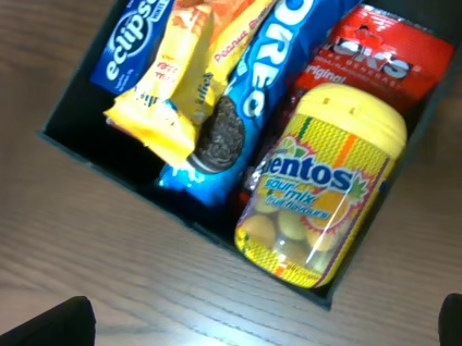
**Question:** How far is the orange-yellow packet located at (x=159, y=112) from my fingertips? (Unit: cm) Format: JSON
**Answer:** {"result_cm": 13.3}

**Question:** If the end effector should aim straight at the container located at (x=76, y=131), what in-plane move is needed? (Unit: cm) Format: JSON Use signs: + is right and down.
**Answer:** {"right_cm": -12.1, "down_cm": -1.3}

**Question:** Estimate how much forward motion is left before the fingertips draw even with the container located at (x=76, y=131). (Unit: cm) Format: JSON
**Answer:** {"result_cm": 15.3}

